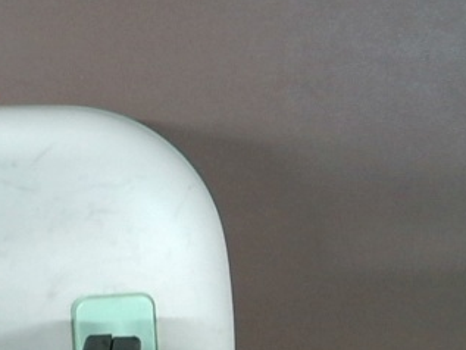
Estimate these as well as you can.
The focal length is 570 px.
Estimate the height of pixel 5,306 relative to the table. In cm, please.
18.2
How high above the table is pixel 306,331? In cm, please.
0.0
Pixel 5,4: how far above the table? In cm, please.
0.0
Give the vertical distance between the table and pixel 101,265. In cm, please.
18.2
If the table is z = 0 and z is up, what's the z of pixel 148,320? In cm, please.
18.1
